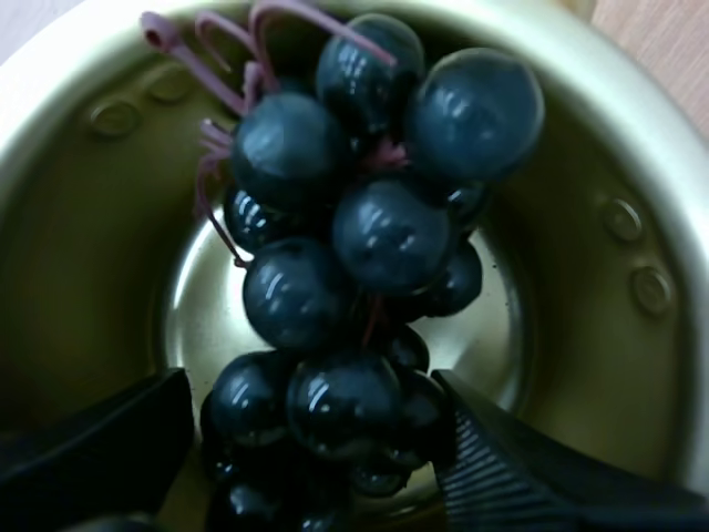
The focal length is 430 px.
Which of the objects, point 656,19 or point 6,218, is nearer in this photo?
point 6,218

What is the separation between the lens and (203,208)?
137 millimetres

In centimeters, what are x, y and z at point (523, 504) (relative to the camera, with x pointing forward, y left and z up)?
(6.2, -2.4, -3.4)

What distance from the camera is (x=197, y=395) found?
0.149 metres

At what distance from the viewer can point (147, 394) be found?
96mm

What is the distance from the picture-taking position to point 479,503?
78 mm

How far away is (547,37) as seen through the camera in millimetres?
73

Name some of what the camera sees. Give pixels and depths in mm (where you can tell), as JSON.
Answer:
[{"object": "pot", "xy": [67, 255], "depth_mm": 107}, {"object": "pinkish stem", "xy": [238, 33]}]

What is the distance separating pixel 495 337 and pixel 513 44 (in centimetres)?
9.3

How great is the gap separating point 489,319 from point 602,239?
0.056m

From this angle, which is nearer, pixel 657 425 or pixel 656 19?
pixel 657 425

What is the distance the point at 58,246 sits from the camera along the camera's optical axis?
10.4 cm

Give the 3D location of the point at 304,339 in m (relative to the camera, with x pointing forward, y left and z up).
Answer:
(0.077, 0.010, -0.012)

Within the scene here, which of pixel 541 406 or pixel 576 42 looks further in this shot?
pixel 541 406

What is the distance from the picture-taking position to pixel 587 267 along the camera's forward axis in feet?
0.328

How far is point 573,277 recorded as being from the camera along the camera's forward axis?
0.107m

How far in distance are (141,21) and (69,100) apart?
21mm

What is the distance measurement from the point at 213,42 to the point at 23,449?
3.15 inches
